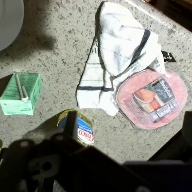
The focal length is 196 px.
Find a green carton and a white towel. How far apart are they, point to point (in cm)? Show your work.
Green carton: at (20, 93), depth ≈ 40.9 cm
White towel: at (123, 40), depth ≈ 40.0 cm
Gap across the image ≈ 24.0 cm
Depth gap = 40.9 − 40.0 = 0.9 cm
Distance = √(gap across the image² + depth gap²) = √(24.0² + 0.9²) = 24.0 cm
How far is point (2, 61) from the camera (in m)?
0.461
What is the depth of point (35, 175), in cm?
11.2
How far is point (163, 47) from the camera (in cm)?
46.0
